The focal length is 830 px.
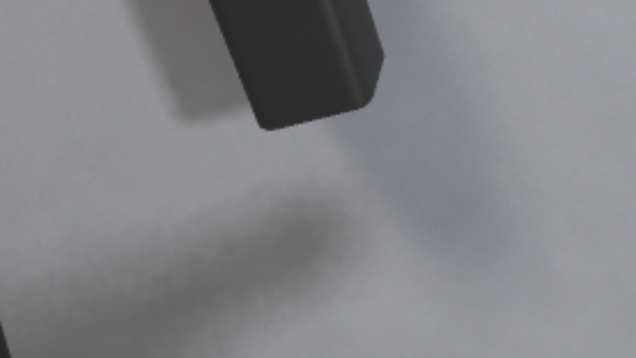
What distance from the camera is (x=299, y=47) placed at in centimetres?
15.0

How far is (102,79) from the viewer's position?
0.638ft

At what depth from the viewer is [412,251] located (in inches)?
7.96

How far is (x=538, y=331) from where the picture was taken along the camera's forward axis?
0.207 meters
